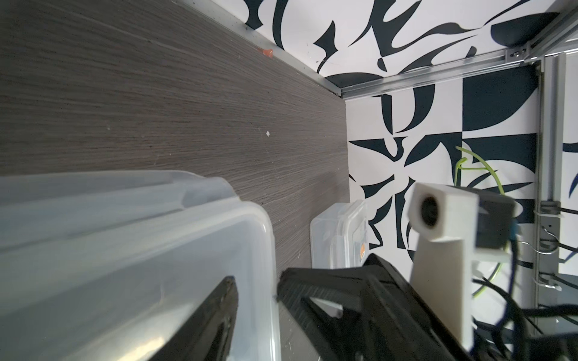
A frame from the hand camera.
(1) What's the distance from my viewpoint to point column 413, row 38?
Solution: 40 cm
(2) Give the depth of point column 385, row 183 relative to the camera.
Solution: 64 cm
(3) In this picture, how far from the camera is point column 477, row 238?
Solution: 10 cm
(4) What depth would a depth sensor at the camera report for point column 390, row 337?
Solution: 7 cm
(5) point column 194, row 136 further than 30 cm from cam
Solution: No
